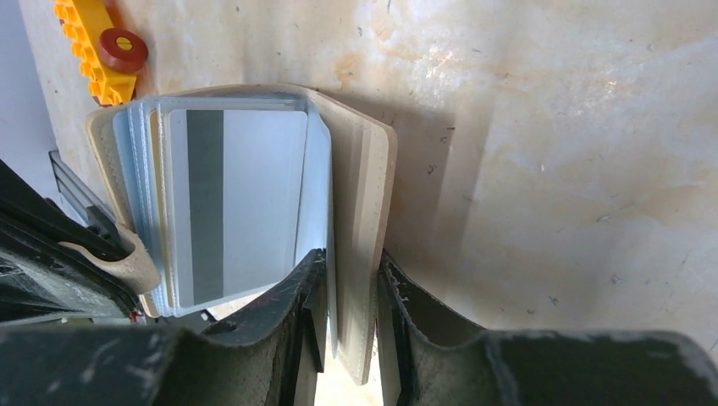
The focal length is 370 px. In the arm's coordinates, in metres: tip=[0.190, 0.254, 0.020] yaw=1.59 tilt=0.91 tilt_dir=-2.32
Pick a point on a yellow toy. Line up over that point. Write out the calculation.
Yellow toy: at (111, 50)
Where the gripper would land: (349, 255)
Error right in the picture: about -0.195 m
Error up in the picture: about 0.091 m
Picture right, in the arm's axes = (cos(yaw), sin(yaw)) = (cos(1.59), sin(1.59)) = (-0.019, 1.000)
Picture up, in the arm's axes = (-sin(yaw), cos(yaw)) = (-1.000, -0.019)
Move = error right * picture right + error up * picture up = -0.195 * (-0.019, 1.000) + 0.091 * (-1.000, -0.019) = (-0.087, -0.197) m
Goal = tip + move = (0.190, 0.254) + (-0.087, -0.197) = (0.103, 0.057) m
Length of the move = sqrt((-0.087)^2 + (-0.197)^2) = 0.215 m
Already lined up (within 0.02 m)? 0.215 >= 0.02, so no
